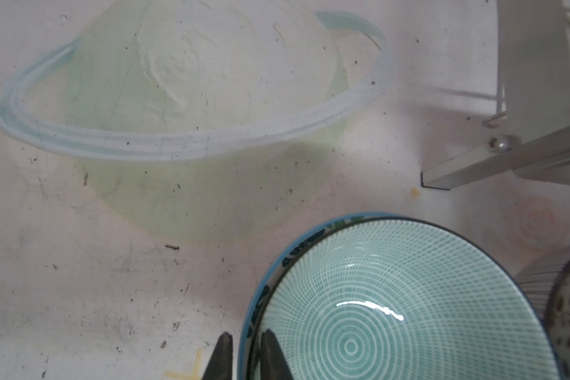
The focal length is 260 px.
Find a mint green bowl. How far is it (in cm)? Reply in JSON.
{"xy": [404, 324], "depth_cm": 12.2}
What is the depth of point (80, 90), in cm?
18.1
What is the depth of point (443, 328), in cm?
11.4
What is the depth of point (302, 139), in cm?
18.2
